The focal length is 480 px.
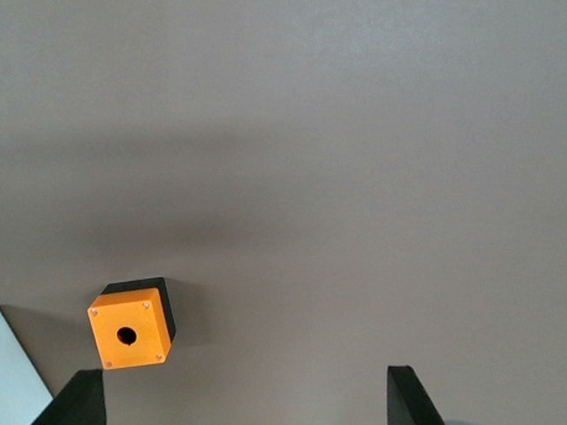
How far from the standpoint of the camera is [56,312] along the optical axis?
584 mm

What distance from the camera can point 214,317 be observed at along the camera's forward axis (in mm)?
588

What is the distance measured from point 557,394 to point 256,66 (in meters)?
0.555

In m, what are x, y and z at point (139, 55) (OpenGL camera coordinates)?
(-0.152, 0.167, -0.502)

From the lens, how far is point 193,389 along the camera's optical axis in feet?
2.022

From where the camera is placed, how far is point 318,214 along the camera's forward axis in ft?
1.811

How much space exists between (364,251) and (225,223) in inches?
6.50

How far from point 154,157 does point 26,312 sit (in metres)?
0.256

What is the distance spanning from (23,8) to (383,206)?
1.448ft

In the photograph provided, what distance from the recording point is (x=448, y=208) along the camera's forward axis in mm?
550

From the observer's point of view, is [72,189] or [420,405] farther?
[72,189]

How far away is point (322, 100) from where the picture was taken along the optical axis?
0.516 m

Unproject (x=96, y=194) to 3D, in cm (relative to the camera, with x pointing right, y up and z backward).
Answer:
(-21.3, 2.1, -54.4)

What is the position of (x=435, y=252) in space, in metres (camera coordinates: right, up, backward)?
(0.178, -0.047, -0.566)

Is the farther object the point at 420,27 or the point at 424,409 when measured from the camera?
the point at 420,27

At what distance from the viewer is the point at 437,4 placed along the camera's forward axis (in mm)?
489

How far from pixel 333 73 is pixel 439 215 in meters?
0.201

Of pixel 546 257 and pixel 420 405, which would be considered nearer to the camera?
pixel 420 405

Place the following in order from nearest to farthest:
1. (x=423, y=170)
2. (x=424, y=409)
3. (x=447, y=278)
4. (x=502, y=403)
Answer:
1. (x=424, y=409)
2. (x=423, y=170)
3. (x=447, y=278)
4. (x=502, y=403)

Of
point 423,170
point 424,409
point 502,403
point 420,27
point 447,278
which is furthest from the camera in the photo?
point 502,403

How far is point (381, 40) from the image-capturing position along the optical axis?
19.66 inches

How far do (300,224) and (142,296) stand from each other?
19.3cm

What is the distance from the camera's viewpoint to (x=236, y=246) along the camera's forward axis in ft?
1.845
